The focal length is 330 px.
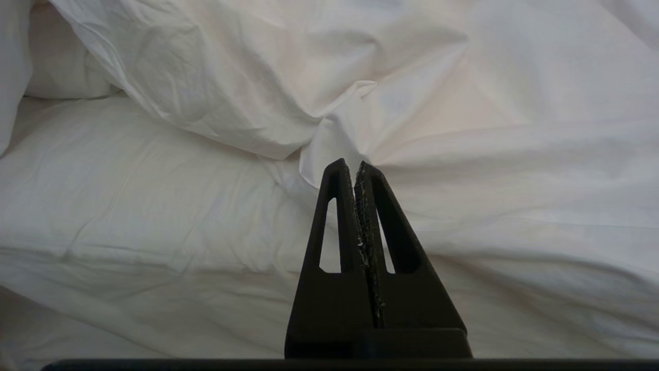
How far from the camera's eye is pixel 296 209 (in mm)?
276

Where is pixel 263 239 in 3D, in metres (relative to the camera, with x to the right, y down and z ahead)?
(-0.055, 0.043, 0.272)

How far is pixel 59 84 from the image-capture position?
0.369m

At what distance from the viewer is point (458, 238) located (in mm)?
190

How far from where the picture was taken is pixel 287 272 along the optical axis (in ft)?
0.889

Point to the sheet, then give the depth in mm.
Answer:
(129, 196), 297 mm

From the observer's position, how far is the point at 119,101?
37.9cm

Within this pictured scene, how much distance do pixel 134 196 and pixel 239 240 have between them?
0.355 ft

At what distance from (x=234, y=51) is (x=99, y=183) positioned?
18.6 centimetres

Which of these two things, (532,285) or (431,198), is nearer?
(532,285)

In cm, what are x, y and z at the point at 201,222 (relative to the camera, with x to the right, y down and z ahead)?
(-10.9, 3.0, 28.1)

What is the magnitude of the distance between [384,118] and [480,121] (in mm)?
85

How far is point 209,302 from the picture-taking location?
0.314 m

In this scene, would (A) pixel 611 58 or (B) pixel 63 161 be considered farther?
(B) pixel 63 161

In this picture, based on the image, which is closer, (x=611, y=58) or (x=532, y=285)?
(x=532, y=285)

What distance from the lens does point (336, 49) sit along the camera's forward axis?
0.754 ft

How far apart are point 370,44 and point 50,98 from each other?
0.375 meters

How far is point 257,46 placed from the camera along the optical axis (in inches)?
9.24
